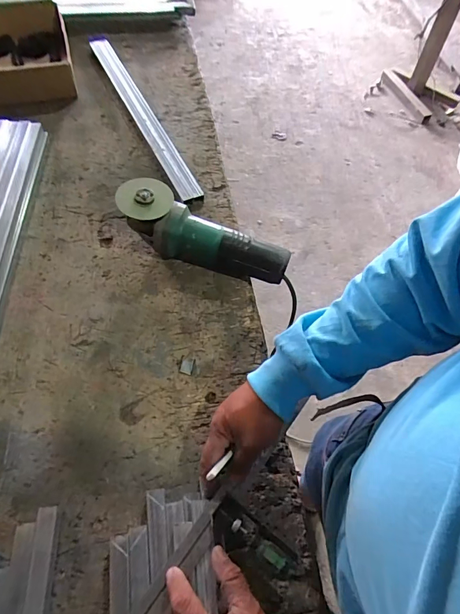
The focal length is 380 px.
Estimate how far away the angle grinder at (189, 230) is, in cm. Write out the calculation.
Opposite edges: (115, 194), (280, 283)
Actual span ~ 29.7 cm
Apparent span = sqrt((280 - 115)**2 + (283 - 194)**2) = 187 px
Depth = focal length * actual span / apparent span = 380 * 29.7 / 187 = 60.4 cm
